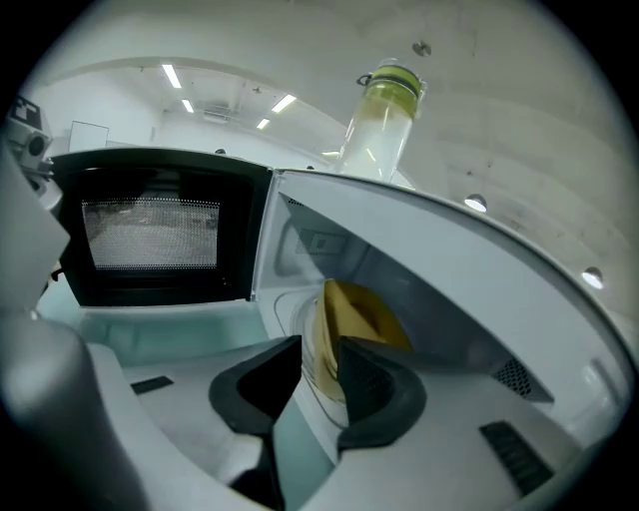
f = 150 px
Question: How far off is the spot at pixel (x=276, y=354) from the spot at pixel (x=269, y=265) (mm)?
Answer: 200 mm

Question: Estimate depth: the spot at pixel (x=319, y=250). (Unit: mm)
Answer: 328 mm

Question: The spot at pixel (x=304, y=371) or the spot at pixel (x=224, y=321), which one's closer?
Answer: the spot at pixel (x=304, y=371)

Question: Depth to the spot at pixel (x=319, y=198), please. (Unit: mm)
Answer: 110 mm

